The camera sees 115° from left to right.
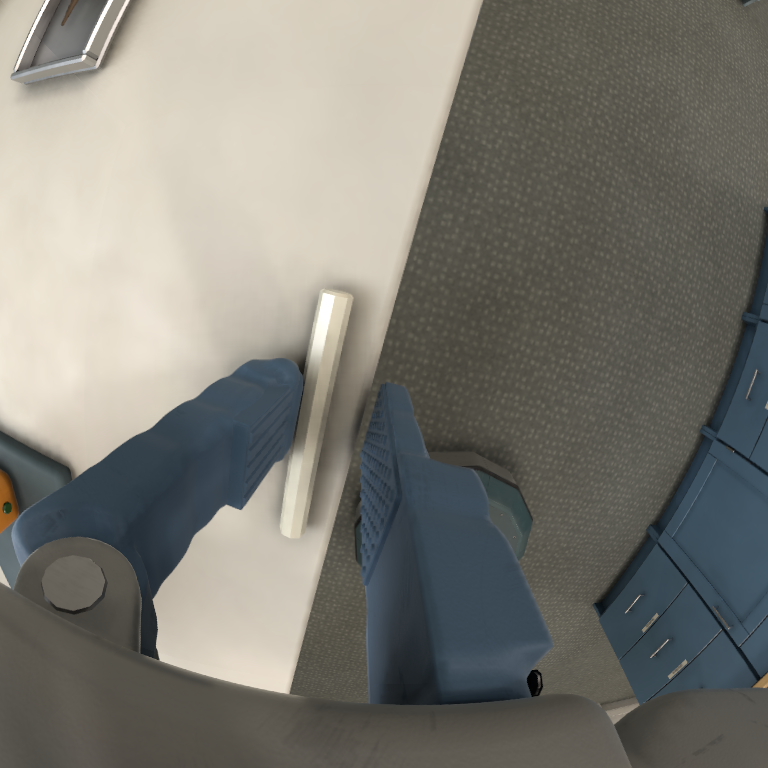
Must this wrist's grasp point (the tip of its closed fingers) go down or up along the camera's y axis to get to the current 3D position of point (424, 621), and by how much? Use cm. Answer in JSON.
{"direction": "down", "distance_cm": 2.1}

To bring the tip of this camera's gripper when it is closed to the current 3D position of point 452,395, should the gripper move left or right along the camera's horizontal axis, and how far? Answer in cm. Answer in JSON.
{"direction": "right", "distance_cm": 19.6}

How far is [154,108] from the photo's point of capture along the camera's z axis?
101 mm

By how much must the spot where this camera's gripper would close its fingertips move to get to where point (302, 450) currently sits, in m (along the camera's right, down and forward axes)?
(-0.023, 0.010, -0.012)

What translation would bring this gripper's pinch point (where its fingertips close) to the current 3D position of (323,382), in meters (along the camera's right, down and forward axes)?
(-0.014, -0.014, -0.019)

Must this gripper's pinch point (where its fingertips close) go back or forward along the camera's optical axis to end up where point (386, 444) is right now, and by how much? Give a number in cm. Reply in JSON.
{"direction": "back", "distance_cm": 4.3}

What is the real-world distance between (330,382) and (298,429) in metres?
0.02

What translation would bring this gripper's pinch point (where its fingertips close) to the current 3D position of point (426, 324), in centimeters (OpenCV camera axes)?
(11.7, -16.9, 84.6)

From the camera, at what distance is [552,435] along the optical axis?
109.5 centimetres

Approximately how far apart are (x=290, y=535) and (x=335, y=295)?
9.7 cm

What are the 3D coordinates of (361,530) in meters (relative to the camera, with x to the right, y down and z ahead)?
(-0.006, 0.041, 0.102)

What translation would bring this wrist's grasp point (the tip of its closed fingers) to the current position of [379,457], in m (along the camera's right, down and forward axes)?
(0.004, 0.007, -0.040)

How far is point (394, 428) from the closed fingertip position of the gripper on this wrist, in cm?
4.2

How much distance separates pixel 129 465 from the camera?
0.191 ft

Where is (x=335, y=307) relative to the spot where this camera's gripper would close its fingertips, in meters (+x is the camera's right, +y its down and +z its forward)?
(-0.009, -0.037, -0.027)

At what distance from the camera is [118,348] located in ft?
0.43

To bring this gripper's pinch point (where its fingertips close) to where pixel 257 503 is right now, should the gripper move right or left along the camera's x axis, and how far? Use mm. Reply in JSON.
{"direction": "left", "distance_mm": 48}

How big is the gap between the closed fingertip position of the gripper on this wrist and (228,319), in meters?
0.06

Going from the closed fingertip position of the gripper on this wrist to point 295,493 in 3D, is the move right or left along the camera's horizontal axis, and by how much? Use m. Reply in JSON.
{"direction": "left", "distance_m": 0.028}
